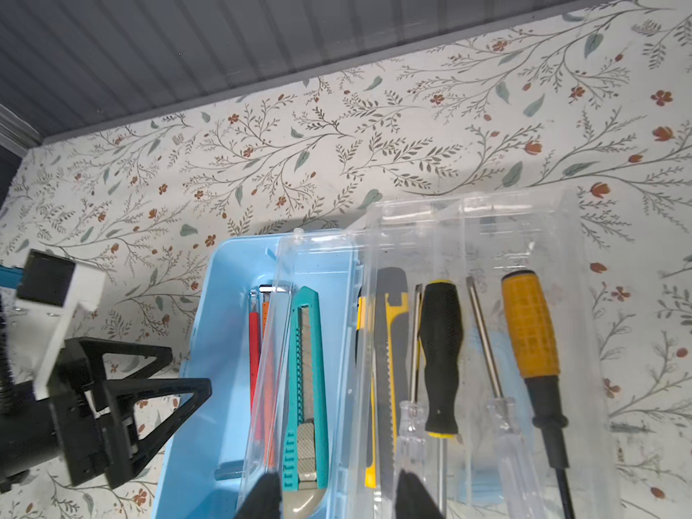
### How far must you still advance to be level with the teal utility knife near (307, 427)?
0.116 metres

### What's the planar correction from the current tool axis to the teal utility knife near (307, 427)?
0.021 metres to the left and 0.099 metres down

